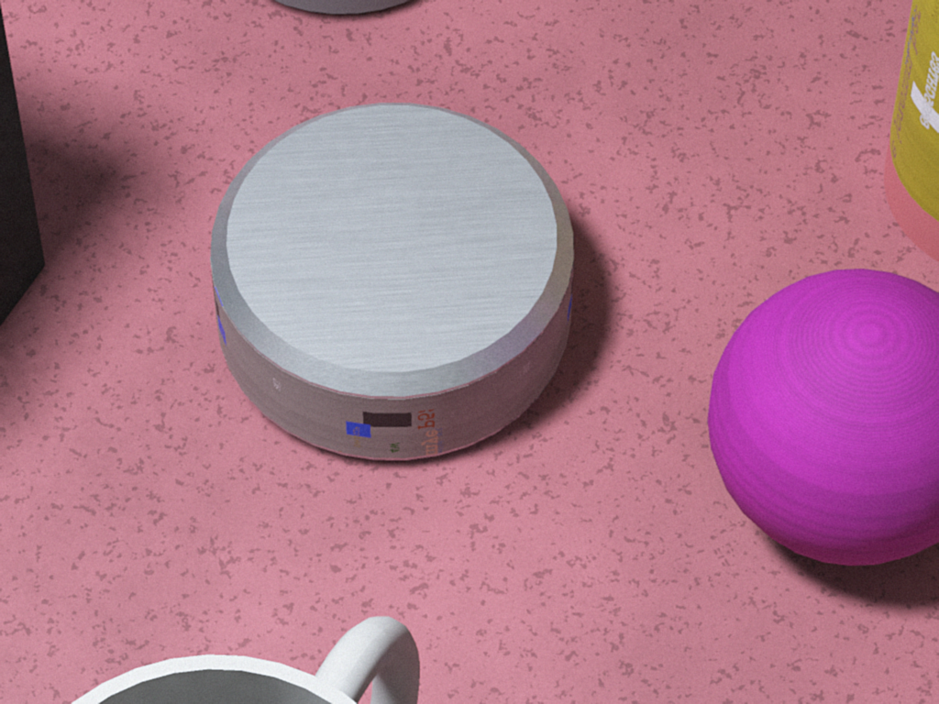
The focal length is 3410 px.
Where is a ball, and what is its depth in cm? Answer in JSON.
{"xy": [834, 416], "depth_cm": 73.5}
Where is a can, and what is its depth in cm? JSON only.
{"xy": [392, 280], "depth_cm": 78.6}
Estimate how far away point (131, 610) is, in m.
0.777
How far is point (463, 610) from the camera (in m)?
0.777
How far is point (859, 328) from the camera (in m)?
0.740
